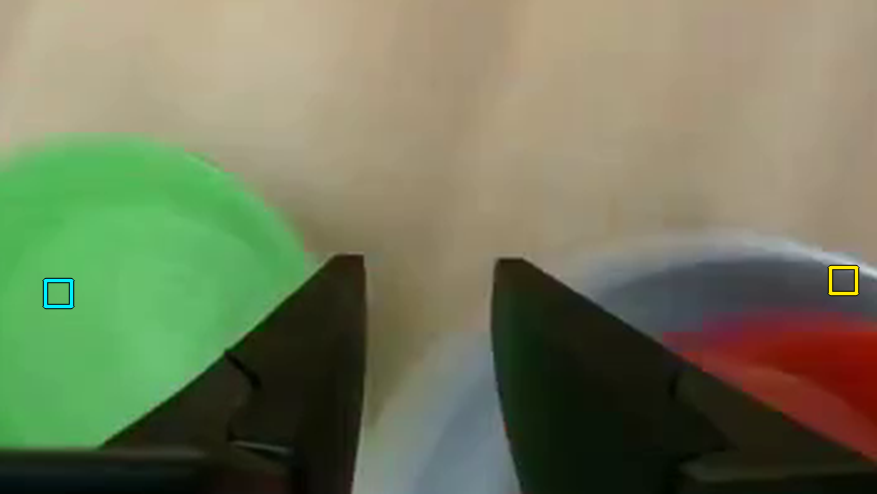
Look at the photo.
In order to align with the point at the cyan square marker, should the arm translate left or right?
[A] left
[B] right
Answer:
[A] left
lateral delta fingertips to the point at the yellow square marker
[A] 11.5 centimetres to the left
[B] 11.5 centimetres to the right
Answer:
[B] 11.5 centimetres to the right
